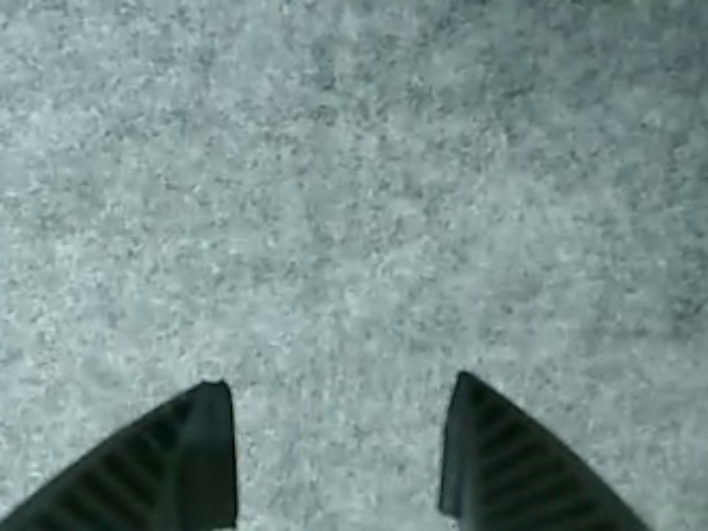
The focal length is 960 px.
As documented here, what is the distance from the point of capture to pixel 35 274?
23.0 centimetres

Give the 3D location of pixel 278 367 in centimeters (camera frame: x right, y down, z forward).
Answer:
(-1.9, 2.5, 23.5)

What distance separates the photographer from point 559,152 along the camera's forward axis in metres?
0.22

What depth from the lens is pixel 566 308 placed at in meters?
0.23

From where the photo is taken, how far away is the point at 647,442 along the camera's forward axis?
0.783 ft

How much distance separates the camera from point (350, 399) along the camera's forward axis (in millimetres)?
237

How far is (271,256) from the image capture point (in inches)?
8.98

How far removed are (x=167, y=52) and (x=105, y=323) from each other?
2.66 inches

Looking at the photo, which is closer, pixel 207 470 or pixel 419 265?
pixel 207 470

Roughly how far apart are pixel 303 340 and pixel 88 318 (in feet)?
0.17

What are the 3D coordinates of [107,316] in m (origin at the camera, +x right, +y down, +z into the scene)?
(-0.060, 0.013, 0.233)

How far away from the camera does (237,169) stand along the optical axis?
223mm

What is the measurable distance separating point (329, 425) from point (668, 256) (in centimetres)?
8.9

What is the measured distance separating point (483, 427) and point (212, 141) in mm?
121

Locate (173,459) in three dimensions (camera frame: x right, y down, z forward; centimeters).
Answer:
(-2.1, 2.3, 11.4)

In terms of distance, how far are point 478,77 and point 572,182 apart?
3.2 cm

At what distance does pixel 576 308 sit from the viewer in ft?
0.76

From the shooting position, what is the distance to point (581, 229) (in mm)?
226

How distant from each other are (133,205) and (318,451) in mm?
76
